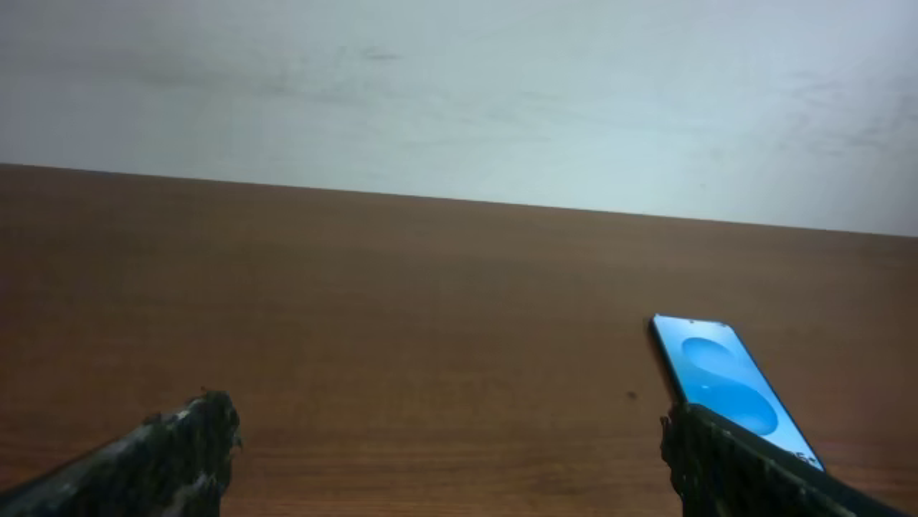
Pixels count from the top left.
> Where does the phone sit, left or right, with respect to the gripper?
right
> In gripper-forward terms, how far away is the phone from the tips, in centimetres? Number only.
21.6
